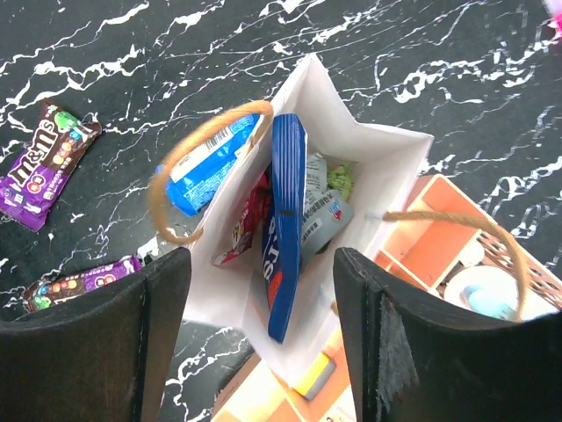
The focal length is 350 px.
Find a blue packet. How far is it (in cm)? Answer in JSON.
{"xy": [284, 217], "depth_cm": 20.7}
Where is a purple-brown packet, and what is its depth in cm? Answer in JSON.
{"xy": [32, 186], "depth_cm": 34.3}
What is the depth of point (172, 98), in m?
0.369
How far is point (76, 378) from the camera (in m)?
0.062
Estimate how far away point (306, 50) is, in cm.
37.4
